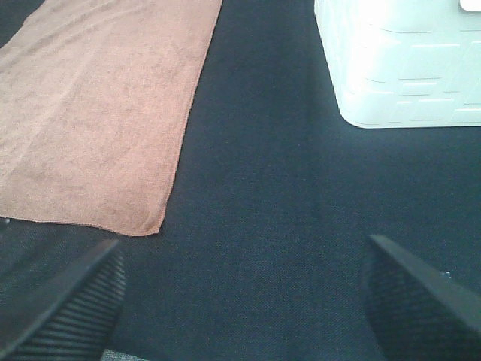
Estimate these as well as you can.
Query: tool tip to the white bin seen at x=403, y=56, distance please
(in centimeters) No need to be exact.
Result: 35
